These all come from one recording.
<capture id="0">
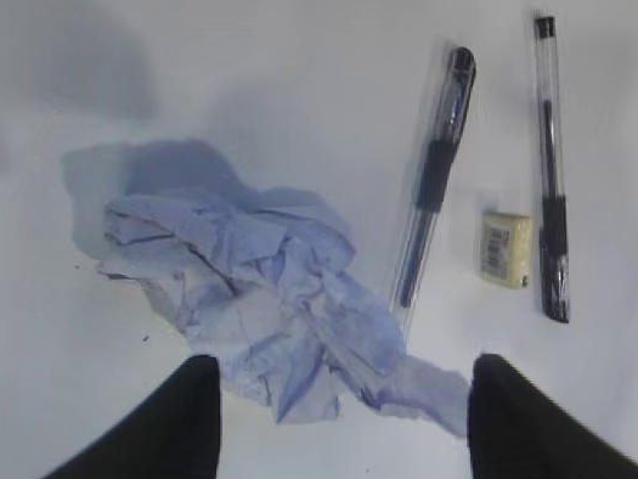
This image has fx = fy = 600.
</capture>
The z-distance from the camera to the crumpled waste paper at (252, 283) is 19 cm.
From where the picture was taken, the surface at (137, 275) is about 18 cm away.
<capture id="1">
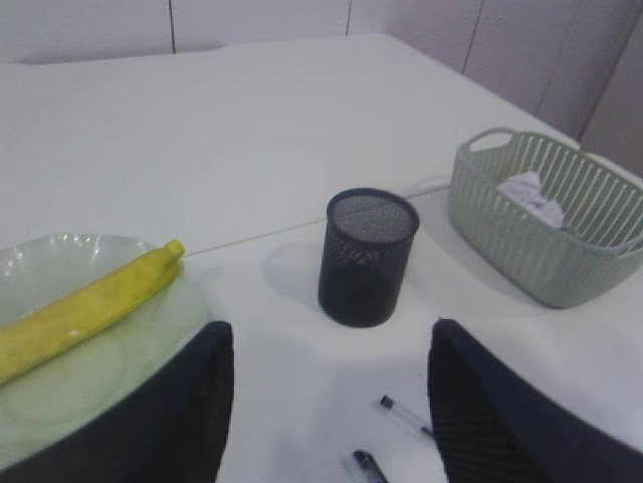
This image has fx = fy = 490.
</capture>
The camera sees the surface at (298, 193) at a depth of 63 cm.
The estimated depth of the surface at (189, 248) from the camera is 53 cm.
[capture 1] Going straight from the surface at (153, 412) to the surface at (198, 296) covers 35 cm.
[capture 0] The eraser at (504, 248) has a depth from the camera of 26 cm.
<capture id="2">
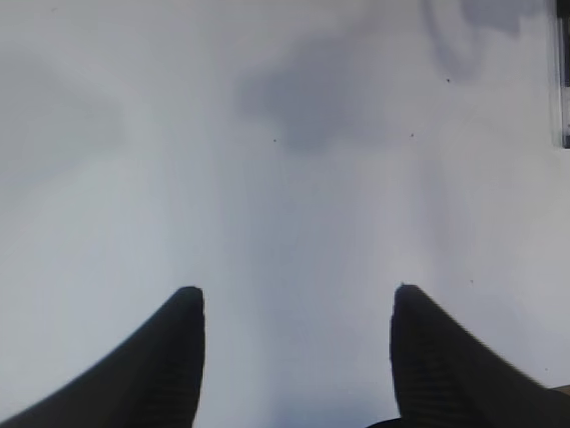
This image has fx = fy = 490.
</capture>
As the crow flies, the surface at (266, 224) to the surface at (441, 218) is 11 cm.
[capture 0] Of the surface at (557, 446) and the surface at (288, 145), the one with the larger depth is the surface at (288, 145).
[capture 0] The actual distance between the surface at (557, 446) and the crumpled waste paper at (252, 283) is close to 12 cm.
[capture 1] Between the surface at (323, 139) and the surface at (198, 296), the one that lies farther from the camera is the surface at (323, 139).
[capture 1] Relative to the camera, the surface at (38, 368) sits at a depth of 39 cm.
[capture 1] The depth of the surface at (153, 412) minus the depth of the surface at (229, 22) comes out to -91 cm.
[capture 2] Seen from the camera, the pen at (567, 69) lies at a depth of 31 cm.
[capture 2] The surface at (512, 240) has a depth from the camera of 32 cm.
